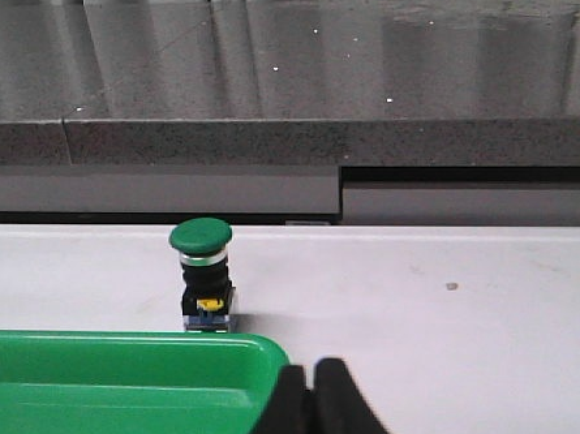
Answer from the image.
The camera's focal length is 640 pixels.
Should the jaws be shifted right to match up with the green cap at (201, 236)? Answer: no
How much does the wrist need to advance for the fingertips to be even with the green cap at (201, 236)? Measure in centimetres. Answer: Roughly 26.6 centimetres ahead of the tips.
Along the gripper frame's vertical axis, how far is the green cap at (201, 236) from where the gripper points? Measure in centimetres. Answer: Move 6.6 centimetres down.
